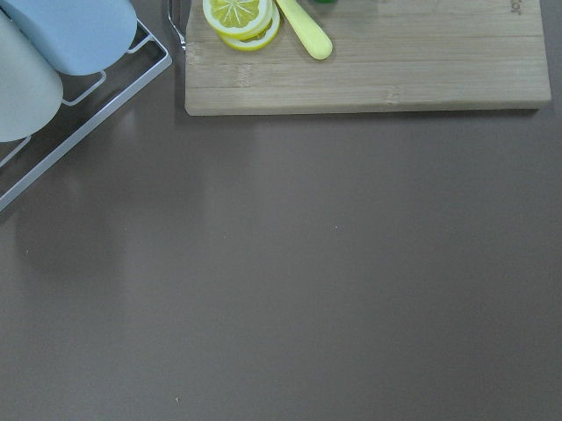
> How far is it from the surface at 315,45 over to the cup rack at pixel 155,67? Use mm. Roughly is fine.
Roughly 149 millimeters in a straight line.
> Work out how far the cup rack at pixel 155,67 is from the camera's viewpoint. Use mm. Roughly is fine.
Its depth is about 380 millimeters.
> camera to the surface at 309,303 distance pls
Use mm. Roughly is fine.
Approximately 359 millimeters.
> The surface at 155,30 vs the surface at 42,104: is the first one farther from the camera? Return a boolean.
true
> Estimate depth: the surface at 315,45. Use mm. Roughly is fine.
Roughly 362 millimeters.
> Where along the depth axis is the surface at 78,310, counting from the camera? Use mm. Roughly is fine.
Around 359 millimeters.
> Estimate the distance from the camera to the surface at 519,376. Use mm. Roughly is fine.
349 millimeters.
